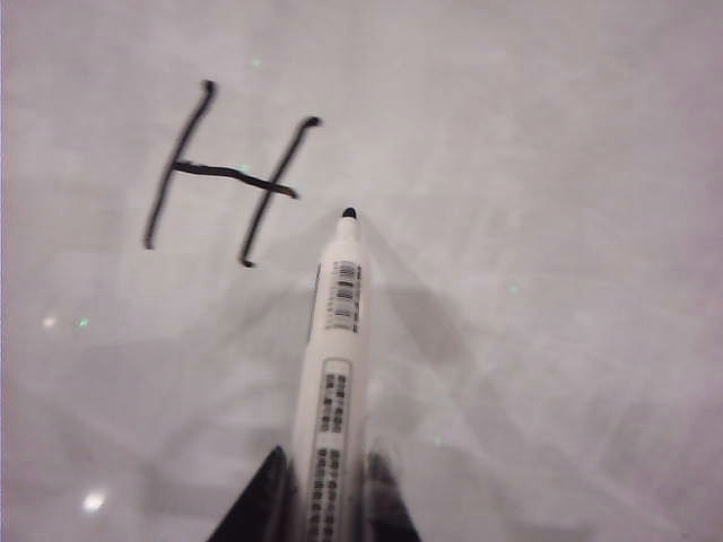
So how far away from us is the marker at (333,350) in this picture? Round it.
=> about 11 centimetres
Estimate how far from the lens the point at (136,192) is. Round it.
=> about 18 centimetres
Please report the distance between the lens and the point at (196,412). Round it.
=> about 21 centimetres
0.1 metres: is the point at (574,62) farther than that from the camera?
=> yes
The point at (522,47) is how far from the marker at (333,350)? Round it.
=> about 10 centimetres
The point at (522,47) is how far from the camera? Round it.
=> about 15 centimetres
